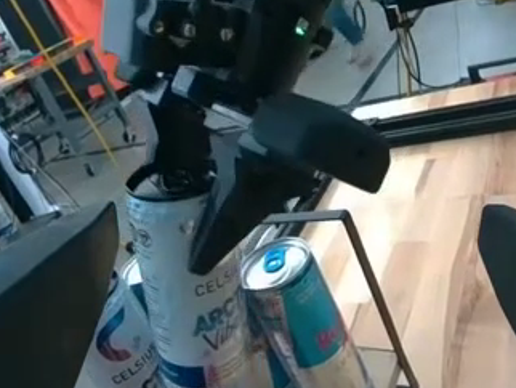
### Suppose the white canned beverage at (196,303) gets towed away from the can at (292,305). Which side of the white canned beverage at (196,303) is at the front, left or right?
Left

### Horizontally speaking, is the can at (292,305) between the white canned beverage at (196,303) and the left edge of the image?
No

